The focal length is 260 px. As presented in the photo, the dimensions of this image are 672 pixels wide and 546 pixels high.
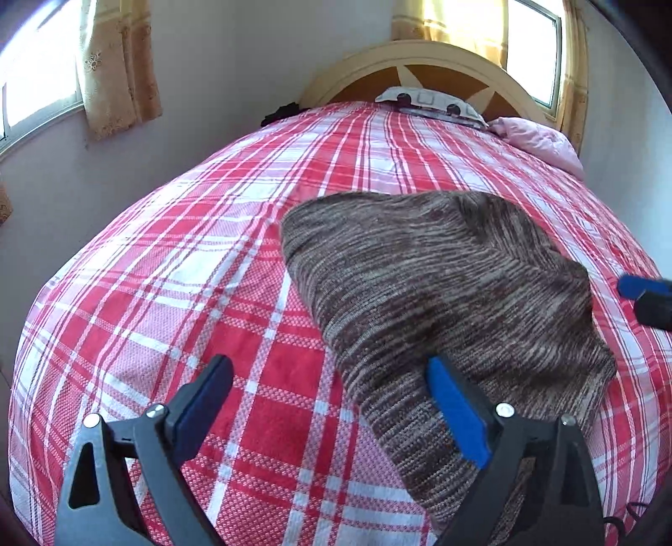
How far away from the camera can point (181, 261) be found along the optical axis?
0.20 m

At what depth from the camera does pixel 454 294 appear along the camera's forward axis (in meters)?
0.13

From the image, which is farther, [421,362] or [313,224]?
[313,224]

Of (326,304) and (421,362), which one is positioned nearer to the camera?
(421,362)

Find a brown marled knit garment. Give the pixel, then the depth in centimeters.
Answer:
(441, 294), 12.7 centimeters

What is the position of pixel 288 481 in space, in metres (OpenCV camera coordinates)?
(-0.019, 0.092, 0.095)

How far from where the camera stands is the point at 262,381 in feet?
0.43

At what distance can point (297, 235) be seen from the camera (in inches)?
6.60

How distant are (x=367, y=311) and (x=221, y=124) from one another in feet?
5.72

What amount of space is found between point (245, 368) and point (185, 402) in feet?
0.21

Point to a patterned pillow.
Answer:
(428,103)

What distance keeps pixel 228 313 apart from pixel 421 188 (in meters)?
0.31

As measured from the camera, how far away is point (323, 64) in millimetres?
1214

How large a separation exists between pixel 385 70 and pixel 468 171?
1.33 m

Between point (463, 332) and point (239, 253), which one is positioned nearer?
point (463, 332)

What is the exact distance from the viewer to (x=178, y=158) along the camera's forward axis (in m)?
1.06

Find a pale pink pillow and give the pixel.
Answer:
(537,140)

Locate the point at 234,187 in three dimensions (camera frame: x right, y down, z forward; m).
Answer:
(-0.129, -0.136, 0.319)

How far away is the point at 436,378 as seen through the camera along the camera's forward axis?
0.10 m

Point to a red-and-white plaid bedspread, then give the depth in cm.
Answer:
[235,294], 17.6 cm

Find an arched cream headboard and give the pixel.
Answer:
[424,63]

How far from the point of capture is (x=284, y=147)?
459mm
